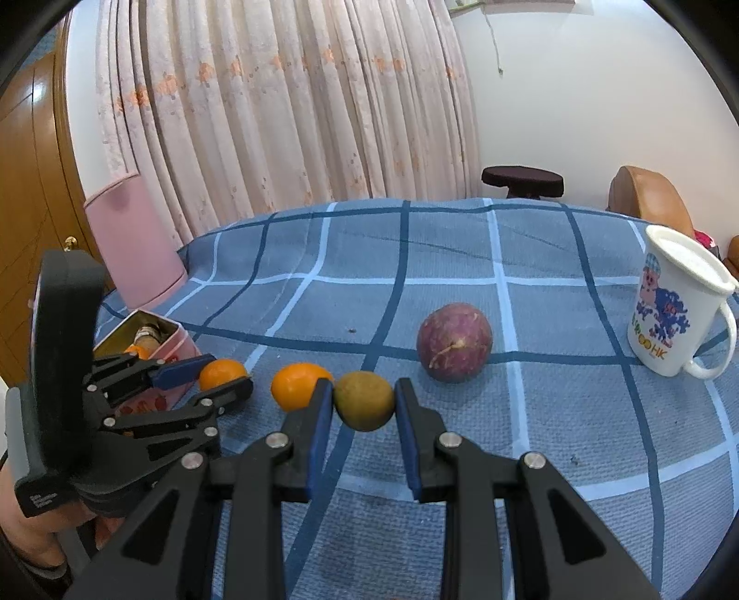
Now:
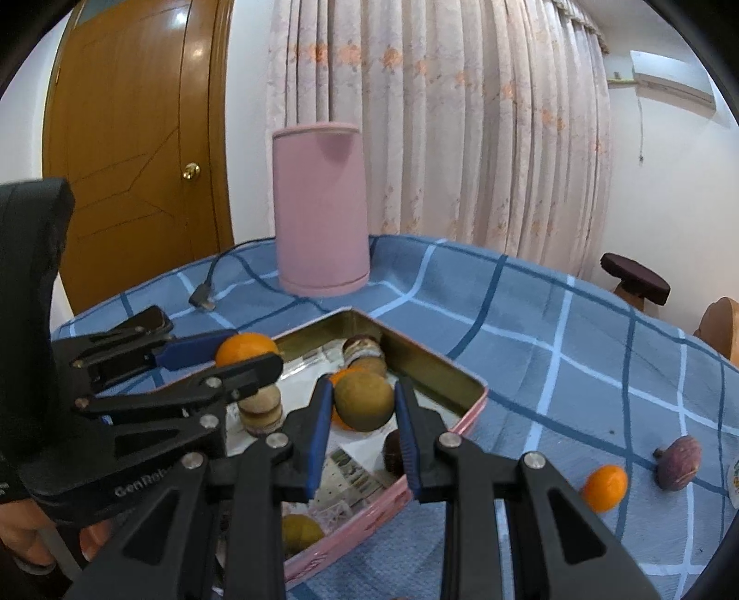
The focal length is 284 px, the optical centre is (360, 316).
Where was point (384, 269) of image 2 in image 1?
[196, 267]
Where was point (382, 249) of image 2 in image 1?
[192, 253]
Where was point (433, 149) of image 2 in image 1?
[267, 136]
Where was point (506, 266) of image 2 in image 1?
[272, 222]
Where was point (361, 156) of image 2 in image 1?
[141, 193]
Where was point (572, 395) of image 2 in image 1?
[313, 309]
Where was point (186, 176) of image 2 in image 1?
[66, 250]
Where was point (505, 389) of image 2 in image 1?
[242, 326]
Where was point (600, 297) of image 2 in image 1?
[363, 208]
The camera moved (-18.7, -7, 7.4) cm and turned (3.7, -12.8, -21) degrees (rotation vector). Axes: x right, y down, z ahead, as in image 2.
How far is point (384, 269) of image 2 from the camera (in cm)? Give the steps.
In image 1: (196, 267)
Lens distortion: too large to triangulate
Depth by eye ≈ 43.9 cm
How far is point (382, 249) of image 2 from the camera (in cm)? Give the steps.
In image 1: (192, 253)
Lens distortion: too large to triangulate
Depth by eye ≈ 44.7 cm
